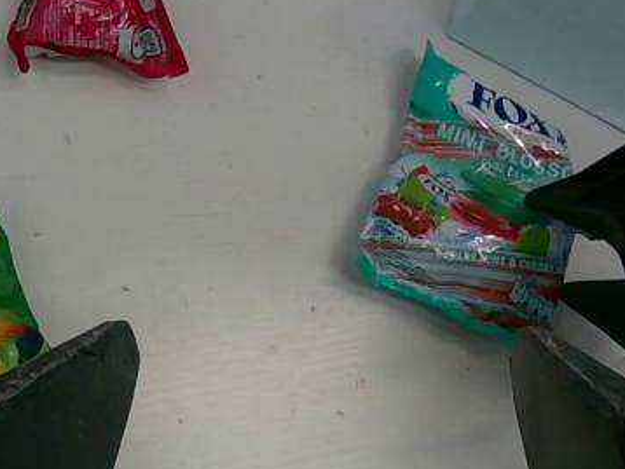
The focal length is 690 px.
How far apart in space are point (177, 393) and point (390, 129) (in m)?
0.201

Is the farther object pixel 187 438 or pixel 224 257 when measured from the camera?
pixel 224 257

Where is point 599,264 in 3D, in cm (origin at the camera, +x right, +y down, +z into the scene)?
(18.8, 1.9, 43.8)

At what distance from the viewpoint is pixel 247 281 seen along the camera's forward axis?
0.352 m

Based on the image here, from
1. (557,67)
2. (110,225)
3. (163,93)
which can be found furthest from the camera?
(557,67)

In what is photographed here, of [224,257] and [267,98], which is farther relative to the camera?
[267,98]

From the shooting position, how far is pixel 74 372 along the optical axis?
11.9 cm

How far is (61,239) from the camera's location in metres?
0.329

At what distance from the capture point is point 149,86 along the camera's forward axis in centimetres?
37.3

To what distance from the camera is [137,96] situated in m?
0.368

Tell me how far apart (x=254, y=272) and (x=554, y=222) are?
171mm

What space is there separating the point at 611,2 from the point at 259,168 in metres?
0.219

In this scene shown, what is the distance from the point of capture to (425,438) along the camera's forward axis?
35.5 centimetres

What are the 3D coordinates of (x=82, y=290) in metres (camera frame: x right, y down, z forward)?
(-0.107, 0.026, 0.324)

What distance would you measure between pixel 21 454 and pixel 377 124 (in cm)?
34.0

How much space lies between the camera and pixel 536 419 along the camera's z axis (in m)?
0.126

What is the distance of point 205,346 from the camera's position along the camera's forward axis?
33.4cm

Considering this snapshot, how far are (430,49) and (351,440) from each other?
0.760 ft

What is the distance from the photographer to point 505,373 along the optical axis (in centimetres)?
38.5

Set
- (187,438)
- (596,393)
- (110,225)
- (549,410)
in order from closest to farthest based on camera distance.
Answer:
1. (596,393)
2. (549,410)
3. (187,438)
4. (110,225)

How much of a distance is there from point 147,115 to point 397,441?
0.703ft

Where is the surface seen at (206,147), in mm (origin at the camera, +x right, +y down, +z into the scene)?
(-56, -46, 372)
